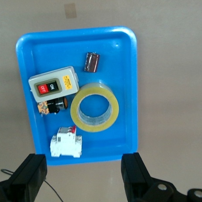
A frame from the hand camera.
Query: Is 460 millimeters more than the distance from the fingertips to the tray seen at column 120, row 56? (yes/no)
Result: Yes.
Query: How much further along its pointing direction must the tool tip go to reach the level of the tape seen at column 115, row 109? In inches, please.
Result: 9.1 inches.
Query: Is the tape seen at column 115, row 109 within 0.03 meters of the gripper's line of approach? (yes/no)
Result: No.
